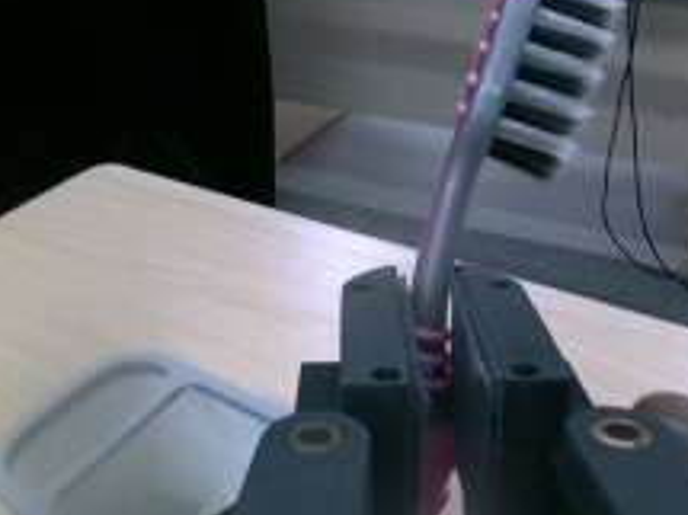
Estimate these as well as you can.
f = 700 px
Q: What's the as-the-crow-flies distance from the grey bin at (116, 446) to the point at (558, 231)?
A: 5.2 feet
Q: Between the grey bin at (116, 446) and the point at (424, 190), how much farther out is the latter?
A: 5.5 feet
Q: What is the direct line distance between the point at (660, 155) and the point at (424, 190)?
A: 2.1 feet
